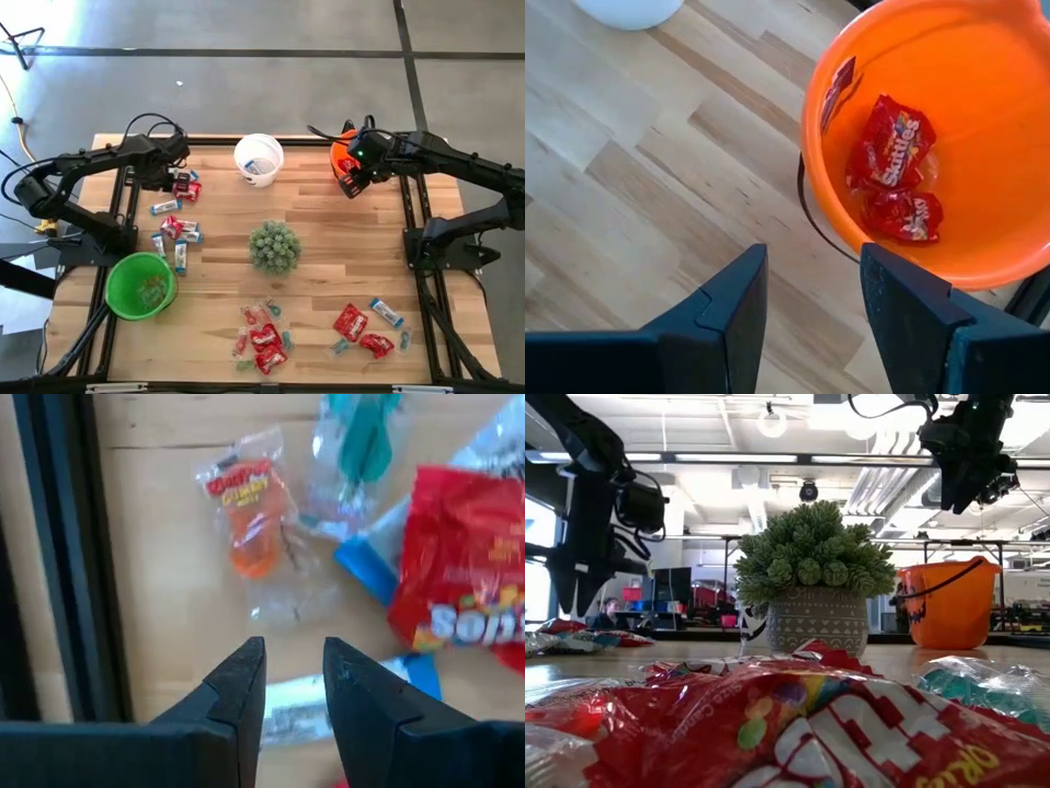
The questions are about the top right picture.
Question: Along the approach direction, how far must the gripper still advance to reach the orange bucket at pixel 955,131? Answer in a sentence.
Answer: The axial distance from the jaws to the orange bucket at pixel 955,131 is 7.8 in.

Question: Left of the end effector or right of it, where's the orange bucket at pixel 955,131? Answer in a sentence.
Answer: To bring the tool in line with the orange bucket at pixel 955,131, nudge it right.

